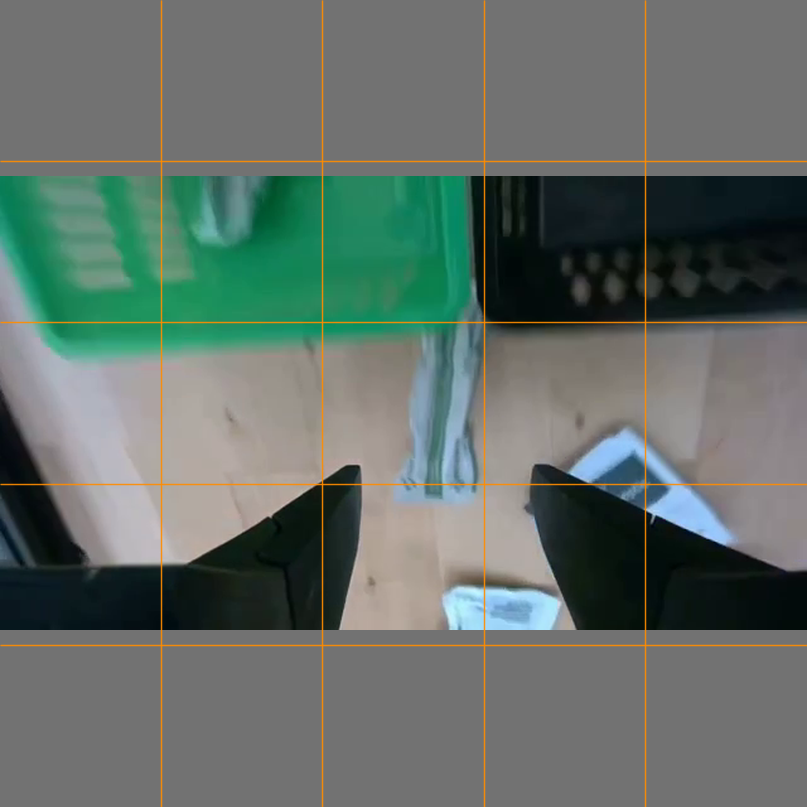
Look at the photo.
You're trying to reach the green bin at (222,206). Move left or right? For alignment with the green bin at (222,206), the direction of travel is left.
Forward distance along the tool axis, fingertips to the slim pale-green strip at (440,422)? Looking down the gripper's axis, the fingertips are behind the slim pale-green strip at (440,422) by 4.1 cm.
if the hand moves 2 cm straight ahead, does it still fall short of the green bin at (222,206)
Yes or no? yes
